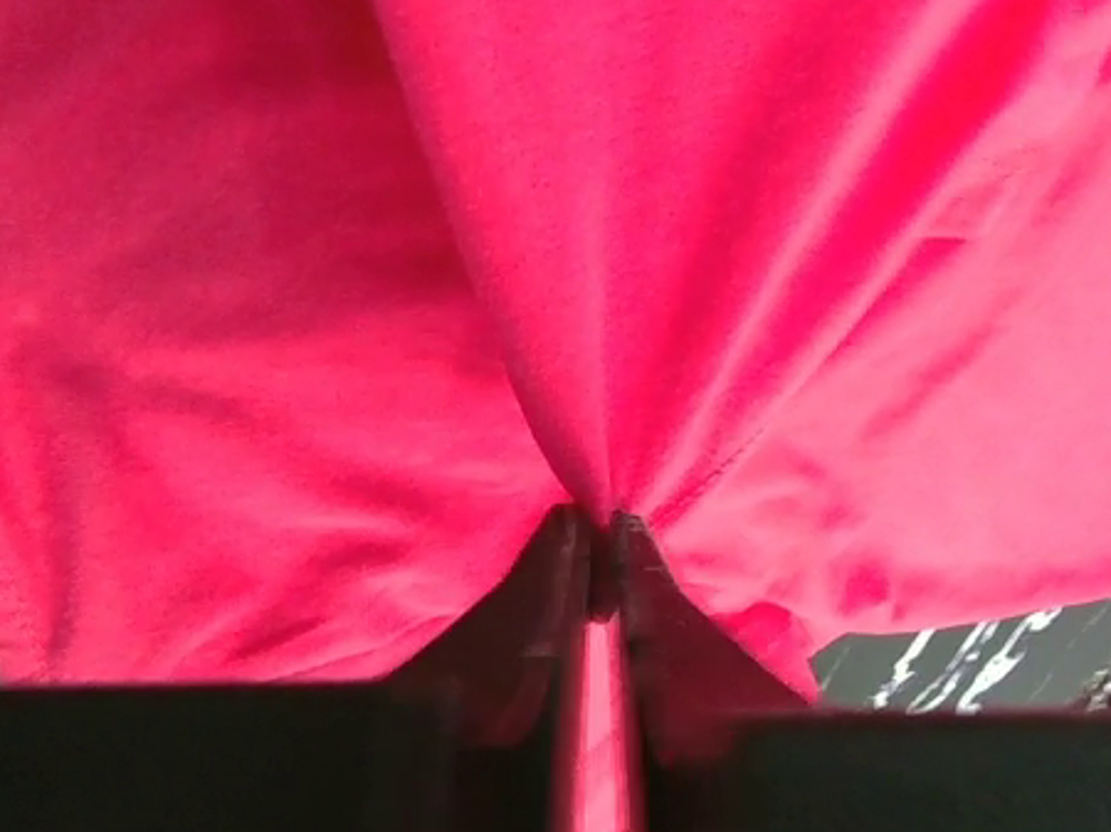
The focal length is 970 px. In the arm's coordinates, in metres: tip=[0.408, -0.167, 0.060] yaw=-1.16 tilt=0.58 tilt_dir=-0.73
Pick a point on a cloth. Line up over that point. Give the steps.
Cloth: at (865, 196)
Where the gripper would land: (553, 470)
Error right in the picture ≈ 0.079 m
Error up in the picture ≈ 0.026 m
Picture right, in the arm's axes = (cos(yaw), sin(yaw)) = (cos(-1.16), sin(-1.16)) = (0.399, -0.917)
Picture up, in the arm's axes = (-sin(yaw), cos(yaw)) = (0.917, 0.399)
Move = error right × picture right + error up × picture up = 0.079 × (0.399, -0.917) + 0.026 × (0.917, 0.399) = (0.055, -0.062) m
Goal = tip + move = (0.408, -0.167) + (0.055, -0.062) = (0.463, -0.229) m
Distance to move = √(0.055² + (-0.062)²) = 0.083 m
Already lined up (within 0.02 m)? 0.083 ≥ 0.02, so no
